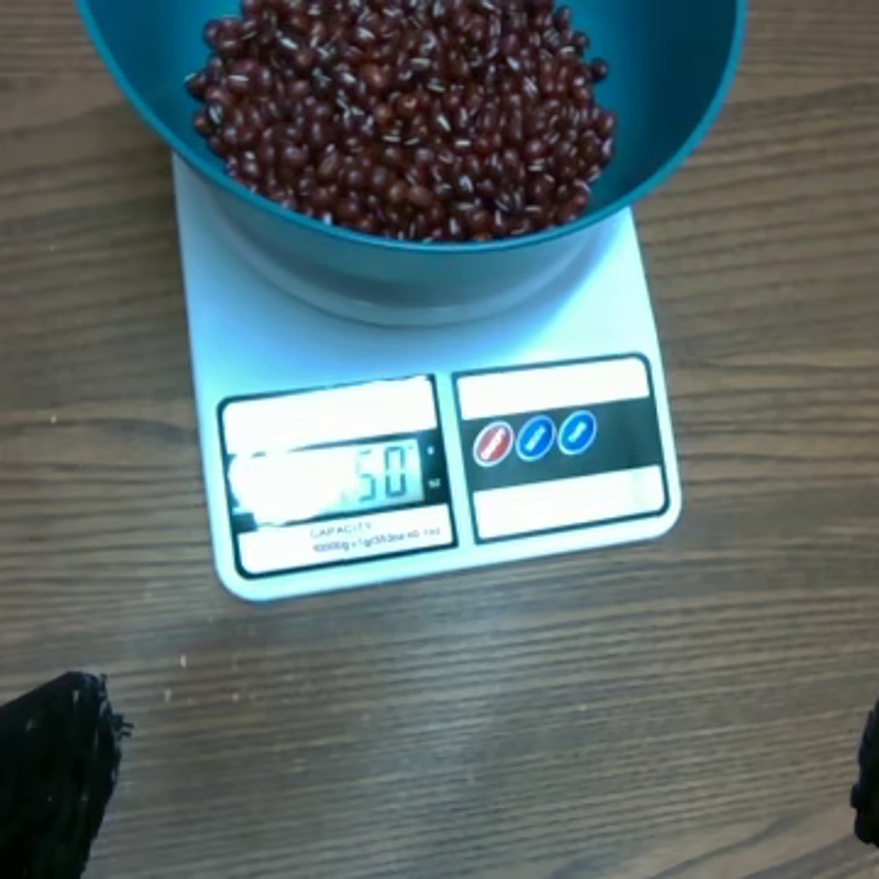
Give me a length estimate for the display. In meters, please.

0.057 meters

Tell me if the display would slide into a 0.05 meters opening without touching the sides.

yes

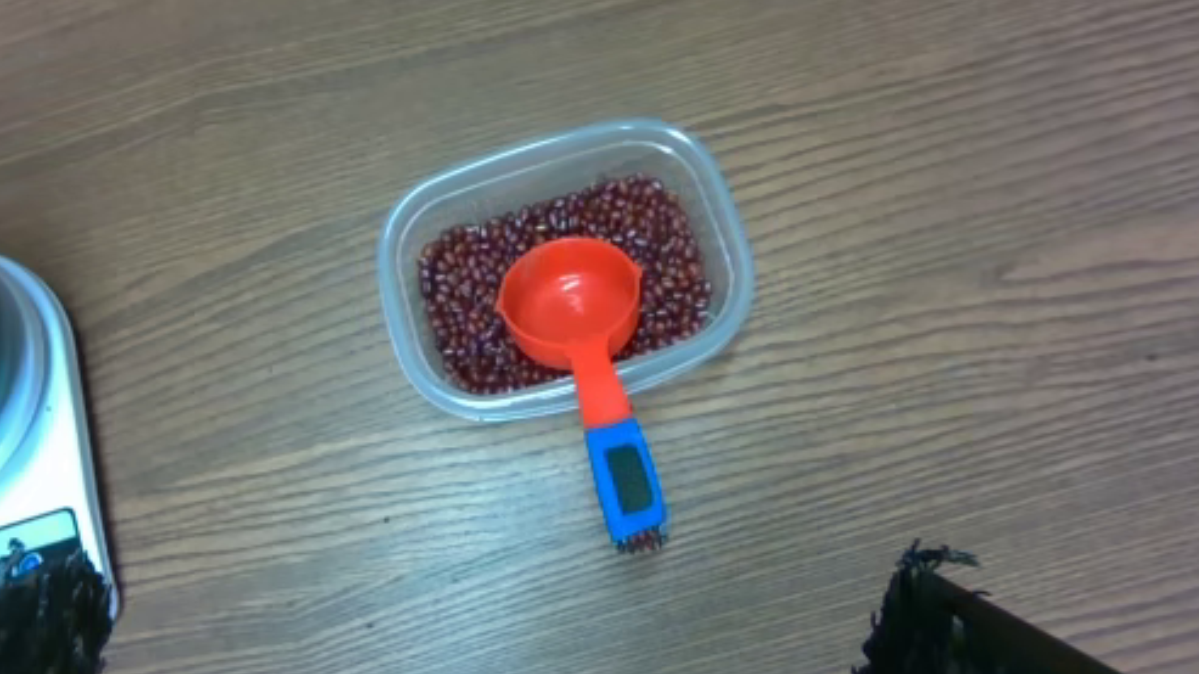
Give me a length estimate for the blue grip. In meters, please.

0.045 meters

